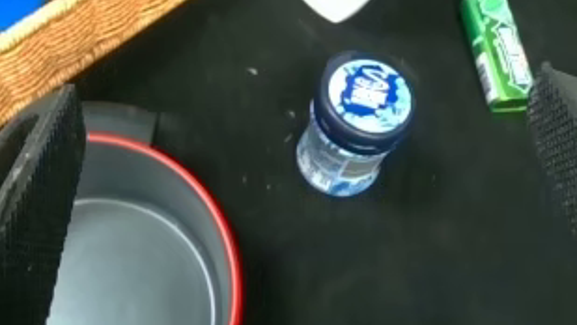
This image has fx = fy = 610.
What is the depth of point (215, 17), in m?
0.395
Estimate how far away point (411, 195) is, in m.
0.351
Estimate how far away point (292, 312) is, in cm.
31.4
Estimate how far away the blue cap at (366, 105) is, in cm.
28.6
